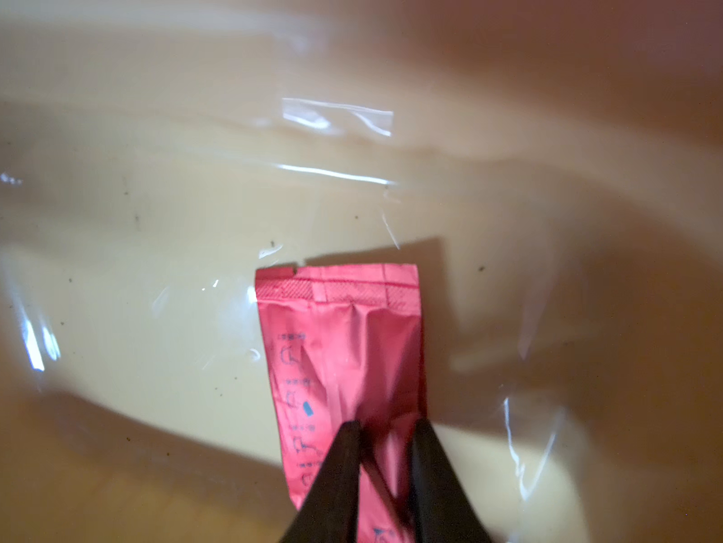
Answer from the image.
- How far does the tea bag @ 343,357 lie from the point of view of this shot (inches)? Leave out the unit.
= 3.5
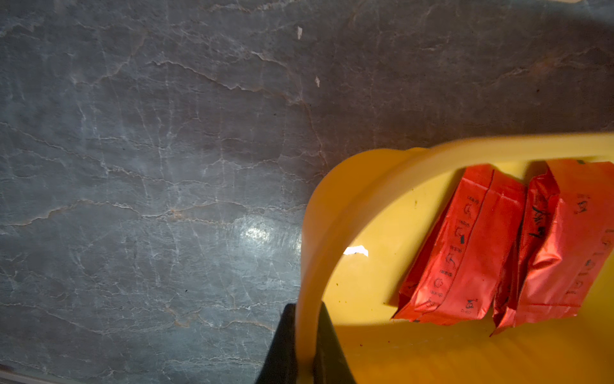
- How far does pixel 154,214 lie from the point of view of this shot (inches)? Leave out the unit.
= 6.5
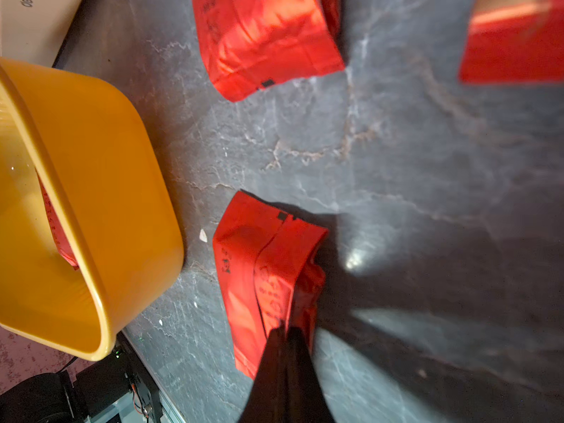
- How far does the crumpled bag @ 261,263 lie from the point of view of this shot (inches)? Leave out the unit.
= 3.4
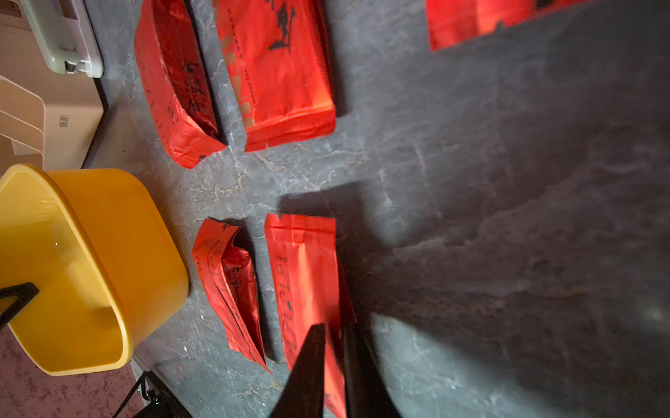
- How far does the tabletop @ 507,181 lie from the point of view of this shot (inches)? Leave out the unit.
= 2.6
